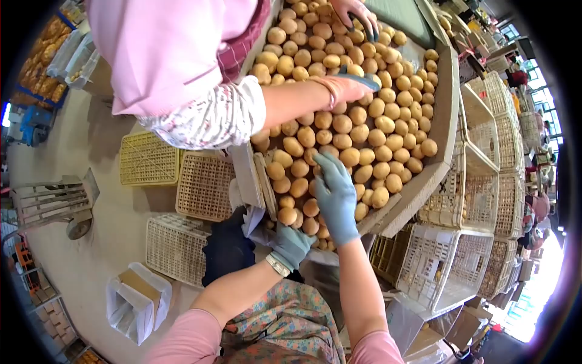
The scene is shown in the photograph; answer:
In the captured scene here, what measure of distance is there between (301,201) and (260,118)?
0.31 meters

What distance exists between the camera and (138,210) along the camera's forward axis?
1162mm

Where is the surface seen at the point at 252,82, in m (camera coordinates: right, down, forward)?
(-0.041, -0.134, 0.213)

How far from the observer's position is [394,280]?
0.72m

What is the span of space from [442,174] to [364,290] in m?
0.35

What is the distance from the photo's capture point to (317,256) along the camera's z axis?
0.62m

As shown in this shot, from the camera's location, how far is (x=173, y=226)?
94.7cm

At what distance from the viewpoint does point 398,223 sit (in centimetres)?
38.4

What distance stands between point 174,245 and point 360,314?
103.0 centimetres

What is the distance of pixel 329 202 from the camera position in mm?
340

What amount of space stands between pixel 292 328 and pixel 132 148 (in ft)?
4.19

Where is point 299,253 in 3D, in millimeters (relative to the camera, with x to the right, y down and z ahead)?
(34, 154, 414)

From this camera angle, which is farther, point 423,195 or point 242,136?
point 423,195

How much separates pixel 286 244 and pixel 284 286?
27.6 cm

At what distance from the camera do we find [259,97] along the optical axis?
0.714 ft

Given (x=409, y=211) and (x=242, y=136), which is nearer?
(x=242, y=136)

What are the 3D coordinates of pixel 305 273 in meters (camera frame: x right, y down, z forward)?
(0.153, 0.628, 1.250)

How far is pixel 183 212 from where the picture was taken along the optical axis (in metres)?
0.94

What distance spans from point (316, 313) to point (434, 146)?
64.7 cm

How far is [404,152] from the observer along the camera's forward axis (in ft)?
1.39
